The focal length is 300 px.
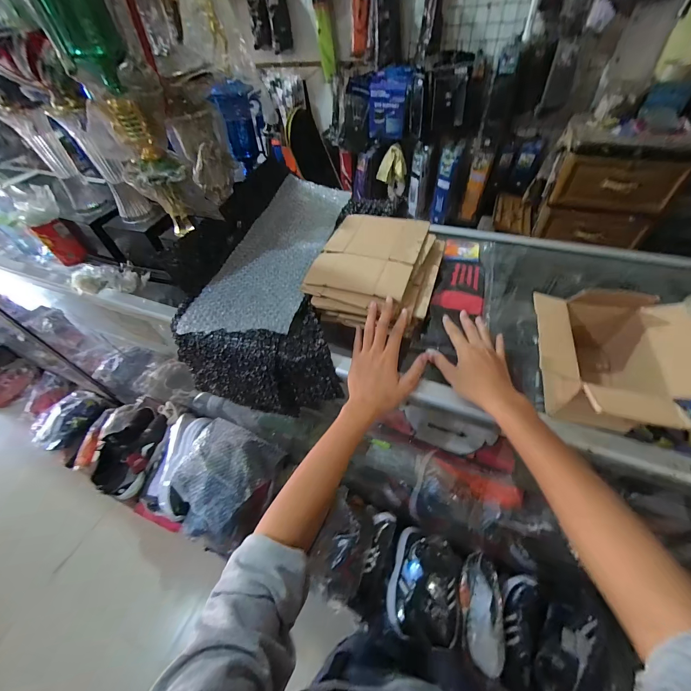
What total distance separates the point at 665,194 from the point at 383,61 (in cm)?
137.9

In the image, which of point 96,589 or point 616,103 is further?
point 96,589

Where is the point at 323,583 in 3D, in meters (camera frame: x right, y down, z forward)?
(-0.061, 0.664, 0.840)

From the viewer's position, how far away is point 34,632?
4.028 feet

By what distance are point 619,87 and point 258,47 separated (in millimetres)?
1750

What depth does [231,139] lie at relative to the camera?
0.605 metres

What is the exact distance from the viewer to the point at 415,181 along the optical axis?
173.4 centimetres

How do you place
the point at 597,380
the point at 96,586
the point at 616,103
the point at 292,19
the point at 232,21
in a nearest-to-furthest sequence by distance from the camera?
the point at 597,380, the point at 232,21, the point at 616,103, the point at 96,586, the point at 292,19

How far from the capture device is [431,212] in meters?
1.830

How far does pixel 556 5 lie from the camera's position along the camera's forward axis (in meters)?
1.202

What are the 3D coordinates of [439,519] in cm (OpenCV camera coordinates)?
(30.2, 55.6, 96.5)

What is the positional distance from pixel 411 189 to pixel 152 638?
107.50 inches

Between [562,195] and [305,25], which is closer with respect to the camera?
[562,195]

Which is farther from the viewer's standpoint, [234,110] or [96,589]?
[96,589]

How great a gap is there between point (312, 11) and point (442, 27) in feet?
2.157

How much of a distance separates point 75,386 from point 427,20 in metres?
2.431

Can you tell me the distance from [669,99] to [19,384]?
3.311 metres

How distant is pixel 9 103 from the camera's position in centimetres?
47.8

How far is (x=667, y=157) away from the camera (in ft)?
3.531

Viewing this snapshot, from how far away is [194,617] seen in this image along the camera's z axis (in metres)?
1.559

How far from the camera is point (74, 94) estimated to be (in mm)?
431

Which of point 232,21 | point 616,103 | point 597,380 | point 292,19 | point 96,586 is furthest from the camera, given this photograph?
point 292,19

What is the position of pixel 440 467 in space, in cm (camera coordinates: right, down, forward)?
(33.0, 42.4, 104.9)
